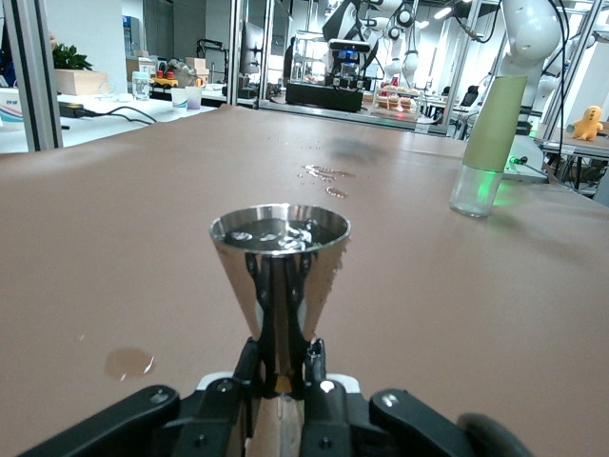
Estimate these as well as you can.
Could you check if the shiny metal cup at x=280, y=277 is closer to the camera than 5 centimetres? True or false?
False
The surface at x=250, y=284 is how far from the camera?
I'd say 10.8 centimetres.
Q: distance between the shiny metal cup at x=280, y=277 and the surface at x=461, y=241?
The distance is about 49.0 centimetres.
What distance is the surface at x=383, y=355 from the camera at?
29.1 centimetres from the camera.
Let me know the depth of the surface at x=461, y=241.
Close to 53.6 centimetres.
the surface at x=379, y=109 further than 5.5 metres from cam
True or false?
False
